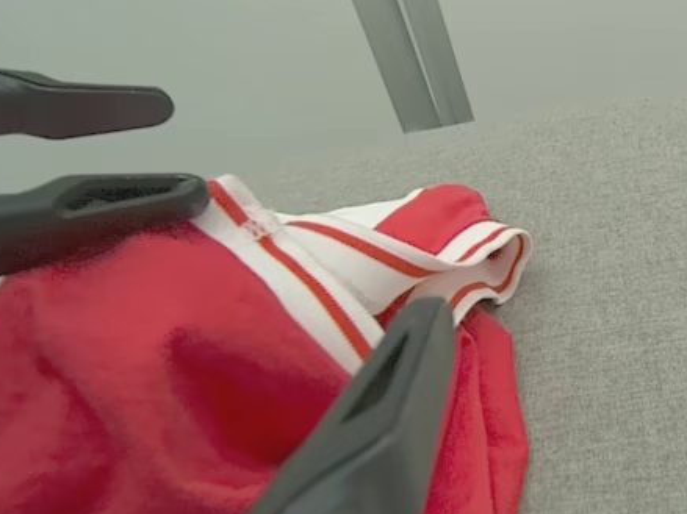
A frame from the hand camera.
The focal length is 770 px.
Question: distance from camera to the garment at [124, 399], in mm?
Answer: The camera is separated from the garment at [124, 399] by 169 mm.

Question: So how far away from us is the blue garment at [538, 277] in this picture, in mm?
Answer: I can't find the blue garment in this picture.

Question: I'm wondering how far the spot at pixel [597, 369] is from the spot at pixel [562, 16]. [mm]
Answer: The distance from the spot at pixel [562, 16] to the spot at pixel [597, 369] is 536 mm.

